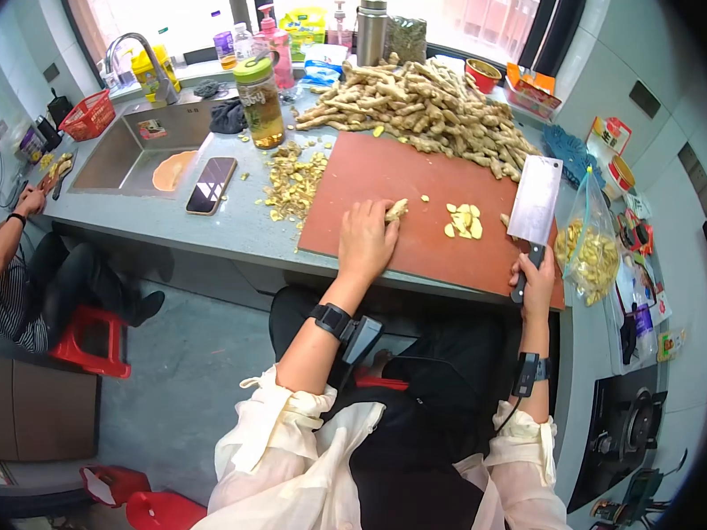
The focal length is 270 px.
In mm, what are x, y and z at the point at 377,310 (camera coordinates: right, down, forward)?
(112, 211, 1242)

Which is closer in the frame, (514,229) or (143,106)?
(514,229)

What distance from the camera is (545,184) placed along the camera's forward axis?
392mm

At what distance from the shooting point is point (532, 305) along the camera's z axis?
14.52 inches

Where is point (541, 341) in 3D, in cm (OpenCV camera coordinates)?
(30.9, 12.5, 35.4)

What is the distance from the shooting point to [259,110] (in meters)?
0.441

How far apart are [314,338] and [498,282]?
0.321 m

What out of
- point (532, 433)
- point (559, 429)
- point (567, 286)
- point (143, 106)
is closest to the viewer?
point (532, 433)

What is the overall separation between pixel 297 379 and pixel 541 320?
15.09 inches

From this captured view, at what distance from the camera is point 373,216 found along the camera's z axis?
403 millimetres

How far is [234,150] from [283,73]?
0.909 feet

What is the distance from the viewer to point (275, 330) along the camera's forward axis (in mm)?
616

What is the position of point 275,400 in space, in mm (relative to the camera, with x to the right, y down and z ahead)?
(-85, 154, 270)

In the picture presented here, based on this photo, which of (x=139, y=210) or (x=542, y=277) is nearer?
(x=542, y=277)

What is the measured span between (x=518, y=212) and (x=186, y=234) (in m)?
0.635

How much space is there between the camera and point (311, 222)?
0.466m

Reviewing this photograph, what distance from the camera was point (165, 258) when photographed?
3.929 ft

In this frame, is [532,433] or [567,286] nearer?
[532,433]

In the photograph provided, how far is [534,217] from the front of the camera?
1.346 ft

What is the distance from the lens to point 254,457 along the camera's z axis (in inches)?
8.64

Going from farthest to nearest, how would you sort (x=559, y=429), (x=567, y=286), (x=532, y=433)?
(x=567, y=286) > (x=559, y=429) > (x=532, y=433)

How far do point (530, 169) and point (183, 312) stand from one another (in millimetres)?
1453

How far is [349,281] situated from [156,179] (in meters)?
0.788
